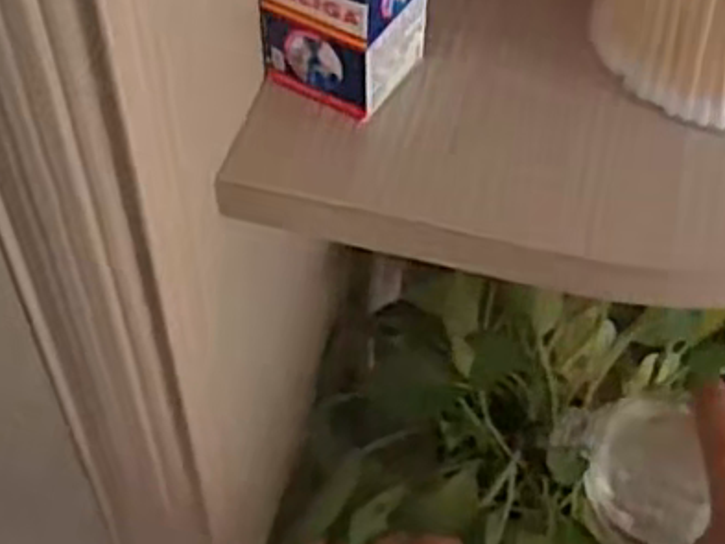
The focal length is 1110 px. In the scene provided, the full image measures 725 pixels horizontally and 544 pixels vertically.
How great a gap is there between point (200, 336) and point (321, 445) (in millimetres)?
277

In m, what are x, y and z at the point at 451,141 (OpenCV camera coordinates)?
(0.030, -0.044, 0.372)

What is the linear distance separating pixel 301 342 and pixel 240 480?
3.23 inches

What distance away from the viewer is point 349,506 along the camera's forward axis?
0.551 m

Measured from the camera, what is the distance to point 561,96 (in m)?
0.386

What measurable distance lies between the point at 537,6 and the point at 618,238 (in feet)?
0.404

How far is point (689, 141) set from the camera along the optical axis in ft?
1.214

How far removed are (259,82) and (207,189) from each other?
4.7 cm

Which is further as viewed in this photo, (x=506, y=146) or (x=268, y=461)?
(x=268, y=461)

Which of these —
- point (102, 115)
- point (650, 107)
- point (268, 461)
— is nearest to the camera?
point (102, 115)

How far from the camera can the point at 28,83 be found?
284 mm

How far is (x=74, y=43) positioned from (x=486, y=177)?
14.5 centimetres

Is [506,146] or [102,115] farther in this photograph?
[506,146]

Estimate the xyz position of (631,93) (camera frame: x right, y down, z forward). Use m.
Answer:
(0.092, -0.061, 0.382)

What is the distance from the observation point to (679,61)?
1.185 feet

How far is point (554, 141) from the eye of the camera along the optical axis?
0.372 m

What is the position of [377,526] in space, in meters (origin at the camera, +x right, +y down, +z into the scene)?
(0.007, 0.128, 0.557)

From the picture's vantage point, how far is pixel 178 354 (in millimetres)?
368

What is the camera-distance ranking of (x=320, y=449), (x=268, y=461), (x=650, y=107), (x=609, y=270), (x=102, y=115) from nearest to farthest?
(x=102, y=115) < (x=609, y=270) < (x=650, y=107) < (x=268, y=461) < (x=320, y=449)

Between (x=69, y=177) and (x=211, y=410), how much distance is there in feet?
0.457

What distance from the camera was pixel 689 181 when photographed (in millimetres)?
359

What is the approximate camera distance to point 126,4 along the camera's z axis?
267 millimetres

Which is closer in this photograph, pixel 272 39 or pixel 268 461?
pixel 272 39
